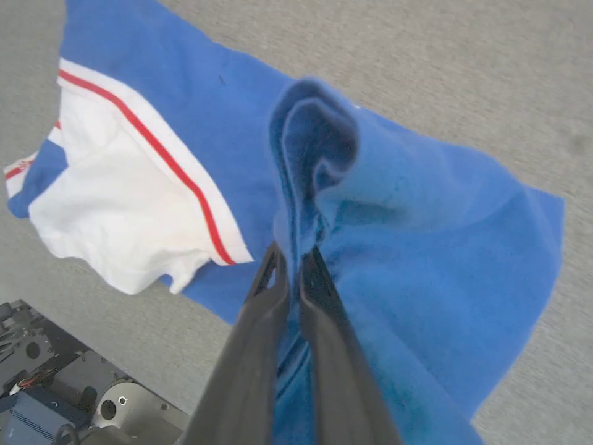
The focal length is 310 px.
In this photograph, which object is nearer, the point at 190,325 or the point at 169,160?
the point at 169,160

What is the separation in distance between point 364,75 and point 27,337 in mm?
308

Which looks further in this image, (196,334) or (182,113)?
(196,334)

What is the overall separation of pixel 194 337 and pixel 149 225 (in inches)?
2.99

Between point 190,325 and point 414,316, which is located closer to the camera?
point 414,316

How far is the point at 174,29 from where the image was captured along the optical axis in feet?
0.554

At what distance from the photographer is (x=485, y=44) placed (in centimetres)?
17.6

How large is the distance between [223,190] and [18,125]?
178 mm

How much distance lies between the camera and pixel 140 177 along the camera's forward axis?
170 mm

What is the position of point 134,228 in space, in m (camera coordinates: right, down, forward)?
(-0.096, 0.003, 0.175)

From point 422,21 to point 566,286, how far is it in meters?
0.168

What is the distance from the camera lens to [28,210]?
19.4cm

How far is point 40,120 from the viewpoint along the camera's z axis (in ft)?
0.670

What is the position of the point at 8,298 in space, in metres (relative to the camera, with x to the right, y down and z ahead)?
(-0.221, 0.059, 0.217)

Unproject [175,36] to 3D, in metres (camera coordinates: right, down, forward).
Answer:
(-0.069, -0.107, 0.168)

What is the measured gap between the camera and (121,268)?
0.177 m

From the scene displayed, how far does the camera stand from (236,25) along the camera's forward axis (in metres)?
0.190

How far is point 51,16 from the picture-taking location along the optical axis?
208 millimetres

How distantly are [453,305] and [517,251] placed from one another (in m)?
0.043

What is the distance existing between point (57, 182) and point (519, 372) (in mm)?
288

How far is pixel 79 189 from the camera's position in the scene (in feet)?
0.579
